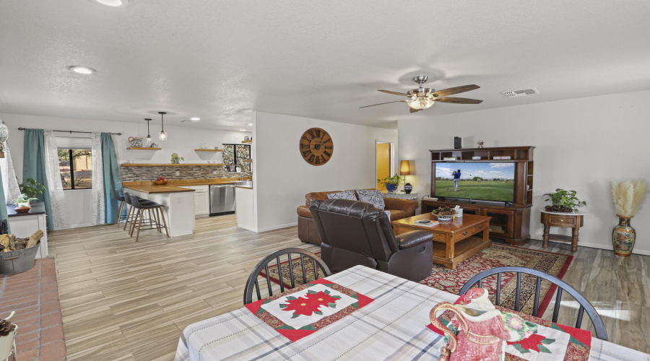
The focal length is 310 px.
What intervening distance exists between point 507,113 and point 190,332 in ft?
19.5

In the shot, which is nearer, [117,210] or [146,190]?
[146,190]

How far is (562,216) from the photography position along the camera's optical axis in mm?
4539

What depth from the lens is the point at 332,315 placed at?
111 centimetres

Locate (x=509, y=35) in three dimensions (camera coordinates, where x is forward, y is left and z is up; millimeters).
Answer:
(2416, -1428, 1121)

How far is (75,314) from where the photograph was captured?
2695 millimetres

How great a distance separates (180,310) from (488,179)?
4973 millimetres

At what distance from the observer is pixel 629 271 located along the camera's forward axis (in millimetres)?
3680

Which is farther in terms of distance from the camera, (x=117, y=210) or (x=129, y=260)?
(x=117, y=210)

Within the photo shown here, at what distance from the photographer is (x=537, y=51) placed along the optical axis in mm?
2756

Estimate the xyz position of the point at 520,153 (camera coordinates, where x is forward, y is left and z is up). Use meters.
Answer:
(5.24, -3.28, 0.45)

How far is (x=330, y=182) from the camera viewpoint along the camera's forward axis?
713cm

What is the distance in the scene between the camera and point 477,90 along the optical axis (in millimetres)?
4211

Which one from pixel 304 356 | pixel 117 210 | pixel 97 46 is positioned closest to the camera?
pixel 304 356

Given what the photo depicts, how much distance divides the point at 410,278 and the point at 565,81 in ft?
9.87

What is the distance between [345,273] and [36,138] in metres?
7.22

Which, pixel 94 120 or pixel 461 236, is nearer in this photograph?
pixel 461 236

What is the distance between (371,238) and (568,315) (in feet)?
5.71

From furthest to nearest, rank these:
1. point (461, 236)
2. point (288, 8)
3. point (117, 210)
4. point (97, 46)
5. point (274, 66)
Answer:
point (117, 210), point (461, 236), point (274, 66), point (97, 46), point (288, 8)

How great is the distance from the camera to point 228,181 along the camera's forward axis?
27.0 feet

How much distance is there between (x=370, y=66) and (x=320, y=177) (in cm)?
393

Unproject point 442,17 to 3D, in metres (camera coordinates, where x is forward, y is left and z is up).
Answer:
(2.11, -0.79, 1.10)

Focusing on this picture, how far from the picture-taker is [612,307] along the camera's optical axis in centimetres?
277
